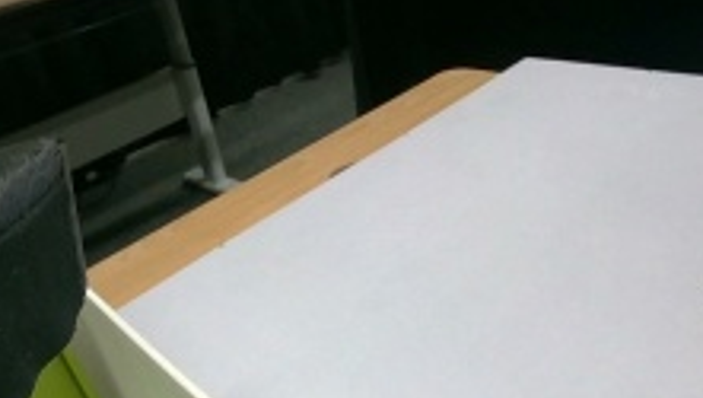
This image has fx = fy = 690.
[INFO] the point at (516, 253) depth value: 416 mm
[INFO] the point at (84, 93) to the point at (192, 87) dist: 400 mm
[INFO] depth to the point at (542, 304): 371 mm
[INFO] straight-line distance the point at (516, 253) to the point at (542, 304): 51 mm
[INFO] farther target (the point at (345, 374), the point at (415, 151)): the point at (415, 151)
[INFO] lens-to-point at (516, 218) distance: 449 mm
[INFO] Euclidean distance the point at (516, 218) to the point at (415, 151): 137 mm
